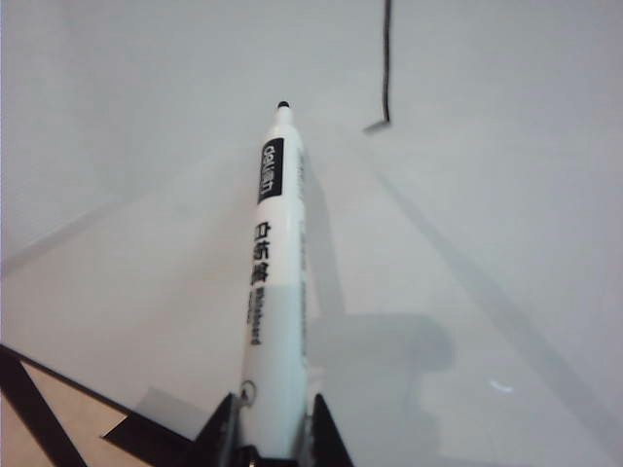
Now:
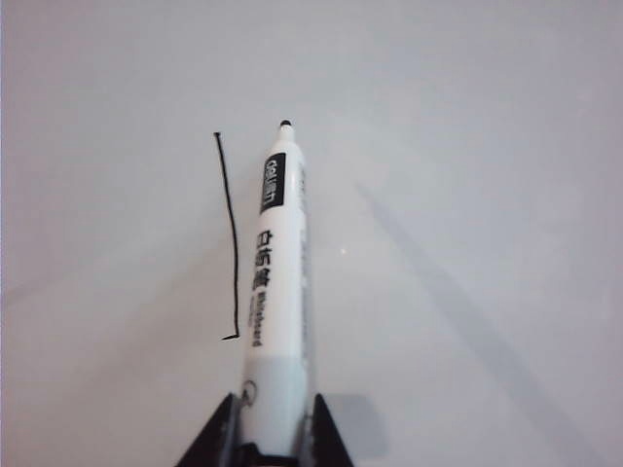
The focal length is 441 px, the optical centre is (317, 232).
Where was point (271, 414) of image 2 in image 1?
moved
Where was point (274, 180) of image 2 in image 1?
moved
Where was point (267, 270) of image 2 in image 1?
moved
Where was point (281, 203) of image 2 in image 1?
moved
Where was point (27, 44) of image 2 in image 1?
out of view
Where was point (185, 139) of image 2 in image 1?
out of view
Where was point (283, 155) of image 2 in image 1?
moved
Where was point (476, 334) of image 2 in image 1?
out of view
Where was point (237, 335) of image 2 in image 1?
[390, 124]
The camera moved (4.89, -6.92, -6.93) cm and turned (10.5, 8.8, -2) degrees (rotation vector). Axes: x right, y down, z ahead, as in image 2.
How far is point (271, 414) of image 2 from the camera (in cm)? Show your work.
In image 1: it moved, so can't triangulate
Depth: about 8.7 cm
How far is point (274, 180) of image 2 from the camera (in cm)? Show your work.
In image 1: it moved, so can't triangulate
Depth: about 13.5 cm
